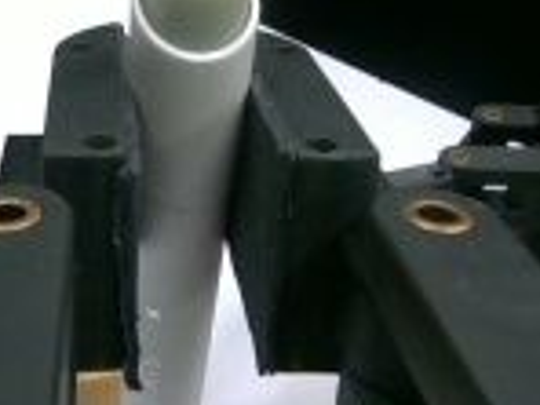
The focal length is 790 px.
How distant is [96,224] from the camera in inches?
3.21

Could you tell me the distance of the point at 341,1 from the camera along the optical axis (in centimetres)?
100.4

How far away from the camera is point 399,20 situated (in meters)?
0.969

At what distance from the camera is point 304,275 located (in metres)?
0.088

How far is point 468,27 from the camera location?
92.8 cm

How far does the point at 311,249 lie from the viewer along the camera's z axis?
0.286ft

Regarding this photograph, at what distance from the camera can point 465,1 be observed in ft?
3.018

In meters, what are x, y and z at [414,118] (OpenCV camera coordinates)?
(0.091, -0.056, 0.543)

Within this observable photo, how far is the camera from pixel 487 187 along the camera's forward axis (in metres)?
0.217

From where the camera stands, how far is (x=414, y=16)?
3.146 ft

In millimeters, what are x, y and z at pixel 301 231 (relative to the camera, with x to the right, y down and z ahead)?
(3, 3, 86)

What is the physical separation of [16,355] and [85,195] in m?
0.026

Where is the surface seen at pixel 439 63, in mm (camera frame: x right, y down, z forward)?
(191, -162, 960)
